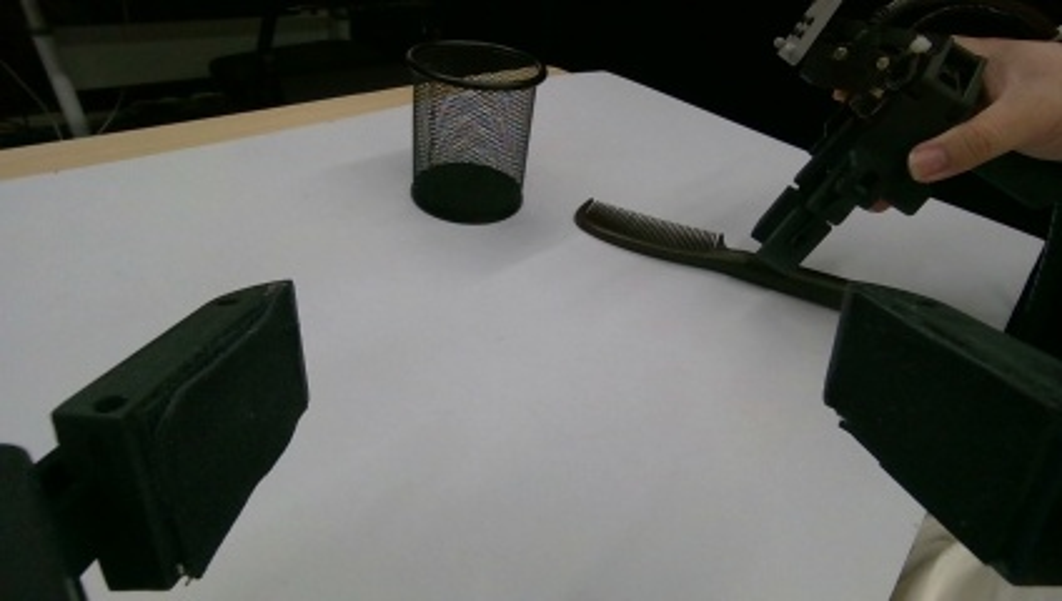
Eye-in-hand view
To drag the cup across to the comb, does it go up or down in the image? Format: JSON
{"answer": "down"}

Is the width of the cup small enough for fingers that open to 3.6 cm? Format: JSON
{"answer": false}

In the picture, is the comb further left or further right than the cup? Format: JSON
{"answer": "right"}

